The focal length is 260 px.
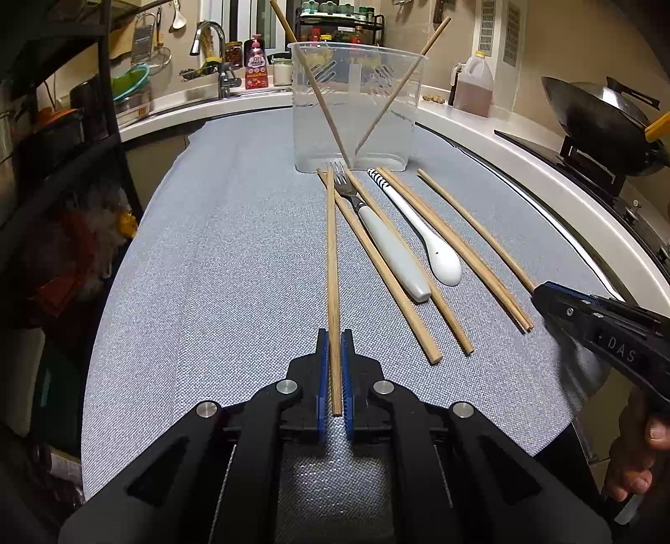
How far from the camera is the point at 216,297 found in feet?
0.476

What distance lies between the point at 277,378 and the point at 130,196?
84.9cm

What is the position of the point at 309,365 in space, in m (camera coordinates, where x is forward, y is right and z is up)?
(0.091, -0.010, -0.035)

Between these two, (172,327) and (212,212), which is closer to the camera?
(172,327)

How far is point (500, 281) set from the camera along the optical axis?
0.541ft

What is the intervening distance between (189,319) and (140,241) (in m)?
0.119

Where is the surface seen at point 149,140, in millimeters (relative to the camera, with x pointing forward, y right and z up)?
(540, -552, 390)

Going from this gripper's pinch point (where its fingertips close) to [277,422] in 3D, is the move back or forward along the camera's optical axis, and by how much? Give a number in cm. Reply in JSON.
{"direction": "back", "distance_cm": 6.8}

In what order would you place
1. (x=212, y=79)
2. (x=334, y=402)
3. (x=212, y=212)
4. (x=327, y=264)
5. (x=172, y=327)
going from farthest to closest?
(x=212, y=79), (x=212, y=212), (x=327, y=264), (x=172, y=327), (x=334, y=402)

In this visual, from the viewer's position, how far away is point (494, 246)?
195mm

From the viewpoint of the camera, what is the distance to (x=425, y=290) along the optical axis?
14.7 centimetres

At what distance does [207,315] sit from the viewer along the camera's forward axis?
13.5 centimetres

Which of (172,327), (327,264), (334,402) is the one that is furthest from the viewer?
(327,264)

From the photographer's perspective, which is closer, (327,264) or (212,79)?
(327,264)

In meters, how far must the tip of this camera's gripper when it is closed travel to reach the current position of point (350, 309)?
0.022

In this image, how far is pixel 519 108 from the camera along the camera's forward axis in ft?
2.154

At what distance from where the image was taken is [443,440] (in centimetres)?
6.0

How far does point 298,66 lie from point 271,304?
0.227 meters

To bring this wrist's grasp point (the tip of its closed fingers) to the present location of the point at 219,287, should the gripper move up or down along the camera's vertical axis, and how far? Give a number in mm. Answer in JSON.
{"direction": "up", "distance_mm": 25}

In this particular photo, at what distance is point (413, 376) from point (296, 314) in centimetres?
7.1

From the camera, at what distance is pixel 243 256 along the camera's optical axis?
6.79 inches

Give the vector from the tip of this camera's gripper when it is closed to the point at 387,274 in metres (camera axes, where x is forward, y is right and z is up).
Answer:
(0.031, 0.033, 0.033)

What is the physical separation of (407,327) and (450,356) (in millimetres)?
29

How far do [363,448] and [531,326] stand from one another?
132mm

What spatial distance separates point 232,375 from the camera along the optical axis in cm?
11.1

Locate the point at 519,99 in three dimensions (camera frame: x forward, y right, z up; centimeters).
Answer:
(63.4, 71.8, 67.3)

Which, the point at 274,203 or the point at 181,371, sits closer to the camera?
the point at 181,371
